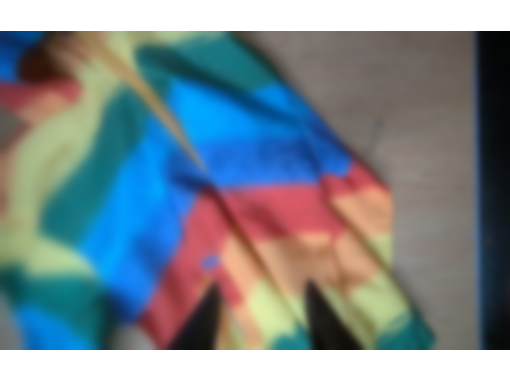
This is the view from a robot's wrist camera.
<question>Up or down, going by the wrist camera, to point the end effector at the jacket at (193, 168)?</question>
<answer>Looks like up.</answer>
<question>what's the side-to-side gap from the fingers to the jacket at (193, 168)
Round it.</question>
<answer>Close to 0.08 m to the left.</answer>
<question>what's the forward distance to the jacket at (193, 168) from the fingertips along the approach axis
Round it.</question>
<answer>It's 0.14 m.</answer>
